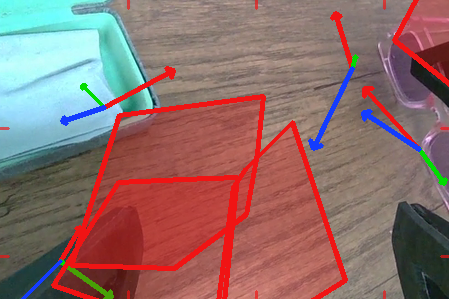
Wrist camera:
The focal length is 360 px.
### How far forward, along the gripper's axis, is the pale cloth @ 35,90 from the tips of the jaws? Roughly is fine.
About 8 cm.

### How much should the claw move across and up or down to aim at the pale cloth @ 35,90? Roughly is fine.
That's 11 cm to the left and 1 cm up.

